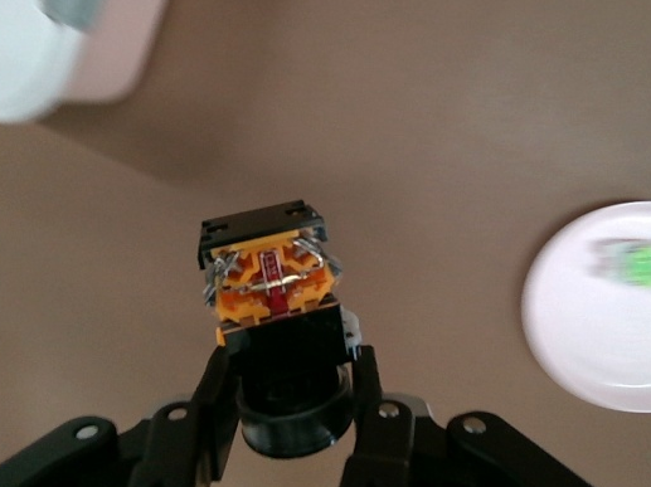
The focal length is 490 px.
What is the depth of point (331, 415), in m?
0.135
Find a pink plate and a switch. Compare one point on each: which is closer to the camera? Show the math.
Pink plate: pixel (601, 356), depth ~ 43.3 cm
Switch: pixel (270, 273), depth ~ 13.2 cm
Depths: 13.2 < 43.3
Answer: switch
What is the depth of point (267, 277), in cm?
13.2
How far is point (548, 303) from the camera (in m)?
0.432
